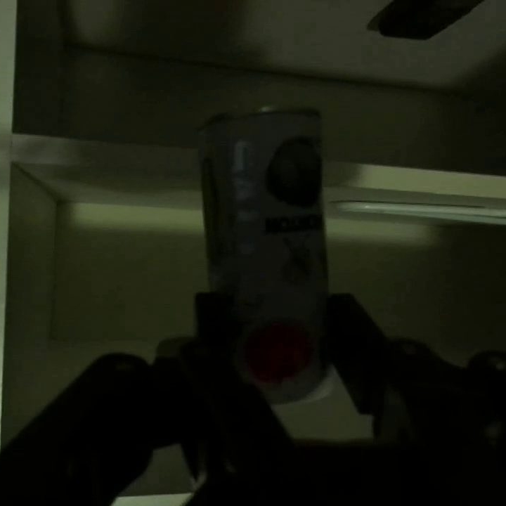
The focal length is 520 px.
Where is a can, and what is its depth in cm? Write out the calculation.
Pixel: (258, 239)
Edge pixels: (207, 260), (327, 254)
Span in pixels = sqrt((327 - 207)^2 + (260 - 254)^2) = 120 px
Real span ≈ 3.7 cm
Depth = focal length * real span / span in pixels = 520 * 3.7 / 120 = 16.0 cm
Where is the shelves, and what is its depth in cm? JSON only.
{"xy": [490, 184], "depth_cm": 29.7}
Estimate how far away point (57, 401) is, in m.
0.106
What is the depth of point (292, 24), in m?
0.509
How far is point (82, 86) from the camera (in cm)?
61.8
